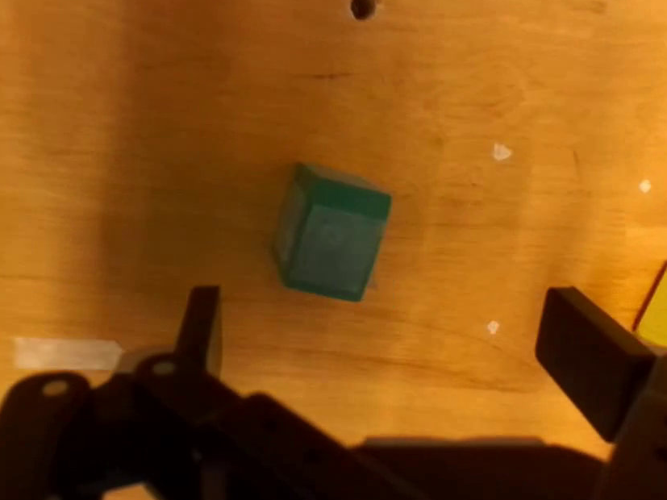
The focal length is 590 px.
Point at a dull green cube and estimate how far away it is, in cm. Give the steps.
Location: (335, 210)
Endpoints: (312, 292), (346, 174)
Apparent size = sqrt((346 - 312)^2 + (292 - 174)^2) = 123 px
Physical size: about 4.1 cm
Distance from the camera = focal length * physical size / apparent size = 590 * 4.1 / 123 = 19.7 cm
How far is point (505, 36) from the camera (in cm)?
21.5
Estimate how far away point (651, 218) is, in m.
0.24
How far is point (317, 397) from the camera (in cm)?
24.4
